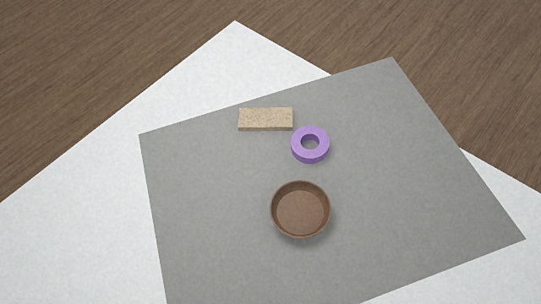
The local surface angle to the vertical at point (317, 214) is 90 deg.
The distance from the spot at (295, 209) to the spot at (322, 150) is 4.3 inches.
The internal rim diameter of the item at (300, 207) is 3.5 inches.
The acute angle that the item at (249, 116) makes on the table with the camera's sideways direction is 2 deg.
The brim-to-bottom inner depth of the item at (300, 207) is 0.7 inches.
